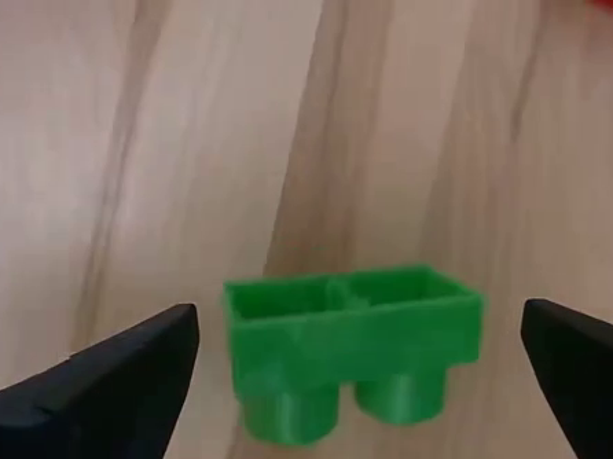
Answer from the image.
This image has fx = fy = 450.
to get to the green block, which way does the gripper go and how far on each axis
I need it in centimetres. 0.4 right, 0.2 up and 0.4 back
